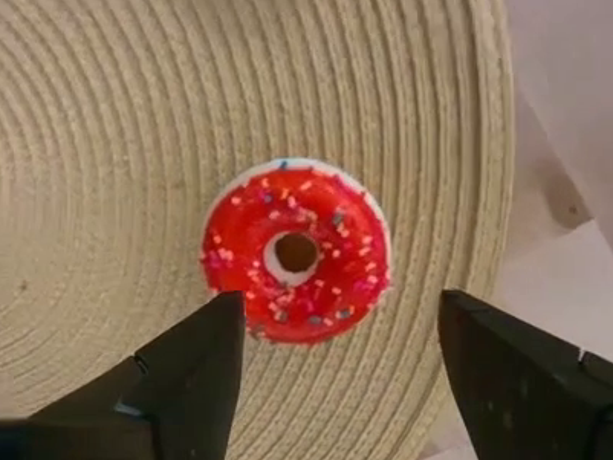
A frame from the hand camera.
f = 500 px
[request] Depth estimate for point (210, 92), please. Reply in plain English.
[reply] Somewhere near 136 mm.
[request] Depth estimate for the red donut at (297, 254), please. Reply in plain English.
[reply] Somewhere near 128 mm.
[request] Depth estimate for point (129, 350), please. Reply in plain English.
[reply] Somewhere near 155 mm.
[request] Depth estimate for point (444, 448), please. Reply in plain English.
[reply] Somewhere near 148 mm.
